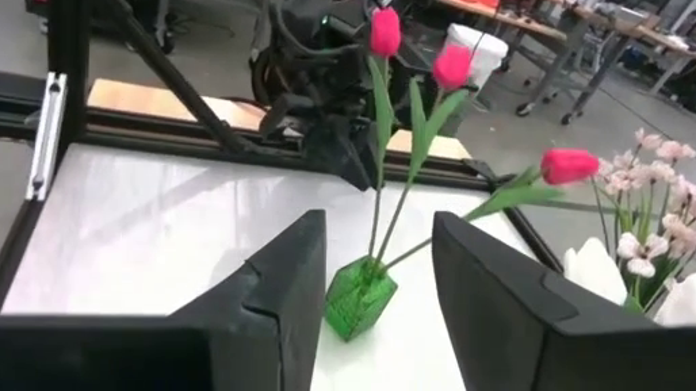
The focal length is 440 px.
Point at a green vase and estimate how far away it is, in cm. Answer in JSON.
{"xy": [360, 291], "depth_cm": 46.7}
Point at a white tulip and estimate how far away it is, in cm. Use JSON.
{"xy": [589, 264], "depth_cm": 23.9}
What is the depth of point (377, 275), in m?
0.473
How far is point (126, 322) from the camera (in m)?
0.035
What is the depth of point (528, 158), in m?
3.134
